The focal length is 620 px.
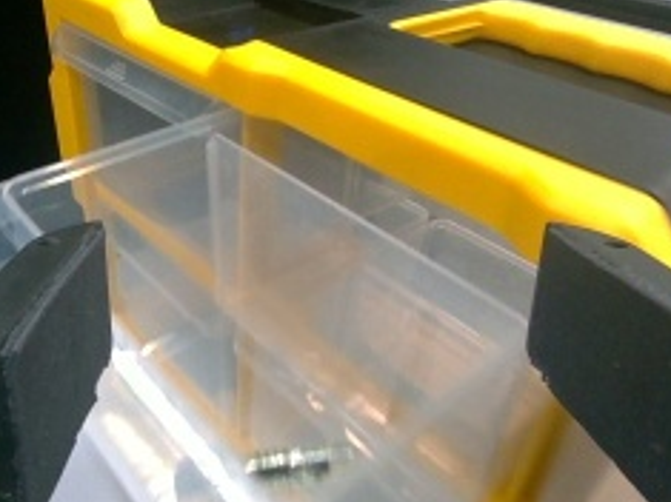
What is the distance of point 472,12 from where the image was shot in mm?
264

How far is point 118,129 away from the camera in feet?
0.895

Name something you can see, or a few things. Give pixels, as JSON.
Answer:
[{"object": "screw", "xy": [289, 460]}]

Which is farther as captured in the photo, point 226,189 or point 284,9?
point 284,9

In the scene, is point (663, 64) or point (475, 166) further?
point (663, 64)

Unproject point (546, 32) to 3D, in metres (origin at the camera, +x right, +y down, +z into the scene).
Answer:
(0.084, -0.088, 0.256)

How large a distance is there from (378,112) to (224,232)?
0.249ft

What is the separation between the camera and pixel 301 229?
186 millimetres

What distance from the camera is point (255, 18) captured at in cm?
24.7

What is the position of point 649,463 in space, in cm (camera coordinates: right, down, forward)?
(3.8, 2.6, 8.2)

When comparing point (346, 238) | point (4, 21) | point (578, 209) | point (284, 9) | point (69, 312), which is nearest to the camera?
point (69, 312)

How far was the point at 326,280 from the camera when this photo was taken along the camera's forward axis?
0.189 m

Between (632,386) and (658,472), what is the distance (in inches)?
0.40

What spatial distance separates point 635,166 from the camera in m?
0.146

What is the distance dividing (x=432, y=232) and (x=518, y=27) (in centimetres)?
13.4

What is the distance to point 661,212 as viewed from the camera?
13.2 centimetres

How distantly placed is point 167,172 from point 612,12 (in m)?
0.768

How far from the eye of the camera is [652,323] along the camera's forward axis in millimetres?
80
